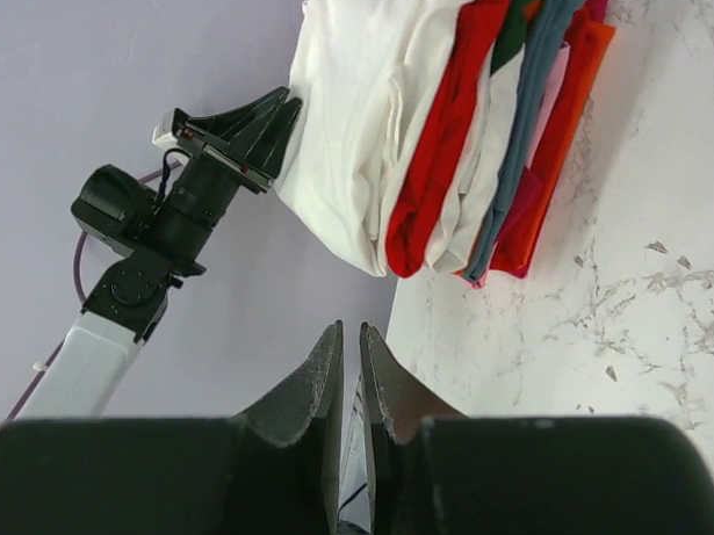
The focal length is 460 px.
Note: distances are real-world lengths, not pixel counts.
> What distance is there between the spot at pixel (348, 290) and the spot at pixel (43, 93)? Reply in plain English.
It comes to 44.7 cm.
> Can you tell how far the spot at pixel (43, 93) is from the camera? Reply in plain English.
48.7 cm or so.
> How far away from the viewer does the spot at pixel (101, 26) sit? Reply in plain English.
The depth is 48.3 cm.
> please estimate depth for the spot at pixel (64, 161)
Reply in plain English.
I'd say 51.5 cm.
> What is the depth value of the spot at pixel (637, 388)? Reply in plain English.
I'd estimate 29.5 cm.
